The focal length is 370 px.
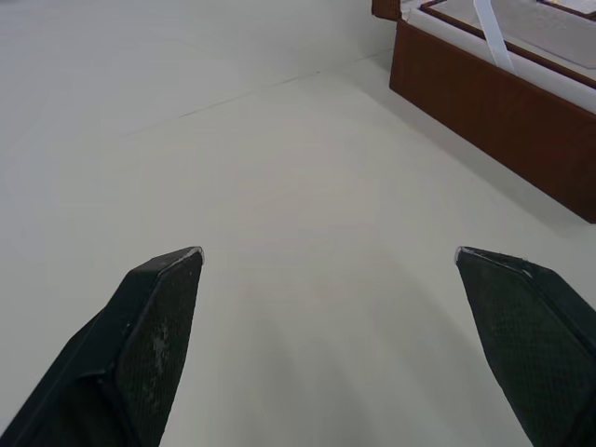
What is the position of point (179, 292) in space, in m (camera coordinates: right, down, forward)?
(-0.026, 0.015, 0.081)

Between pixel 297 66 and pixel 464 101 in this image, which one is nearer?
pixel 464 101

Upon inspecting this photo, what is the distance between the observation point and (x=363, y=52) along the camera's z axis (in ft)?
1.069

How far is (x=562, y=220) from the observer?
19.3cm

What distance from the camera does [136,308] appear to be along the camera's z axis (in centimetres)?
6.3

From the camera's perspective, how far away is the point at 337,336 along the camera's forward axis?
15.6 cm

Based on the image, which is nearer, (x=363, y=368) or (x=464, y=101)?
(x=363, y=368)

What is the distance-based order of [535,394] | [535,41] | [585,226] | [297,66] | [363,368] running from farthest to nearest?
[297,66], [535,41], [585,226], [363,368], [535,394]

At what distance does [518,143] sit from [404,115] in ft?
0.262

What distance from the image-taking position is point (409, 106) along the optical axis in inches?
10.57

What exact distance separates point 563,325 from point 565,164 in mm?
166

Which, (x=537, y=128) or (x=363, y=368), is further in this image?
(x=537, y=128)

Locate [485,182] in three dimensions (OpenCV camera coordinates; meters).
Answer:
(0.111, -0.024, 0.215)

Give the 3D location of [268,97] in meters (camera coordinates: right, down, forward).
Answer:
(-0.022, -0.099, 0.289)

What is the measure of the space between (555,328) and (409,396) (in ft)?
0.265

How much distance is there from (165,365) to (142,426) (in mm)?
12

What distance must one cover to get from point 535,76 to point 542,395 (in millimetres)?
178

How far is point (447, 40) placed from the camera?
0.223 m

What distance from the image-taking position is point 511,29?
0.232 m

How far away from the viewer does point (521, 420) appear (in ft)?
0.242

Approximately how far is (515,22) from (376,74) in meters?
0.101

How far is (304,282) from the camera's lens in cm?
17.3

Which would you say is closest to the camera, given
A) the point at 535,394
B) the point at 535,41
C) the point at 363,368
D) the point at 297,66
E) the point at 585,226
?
the point at 535,394
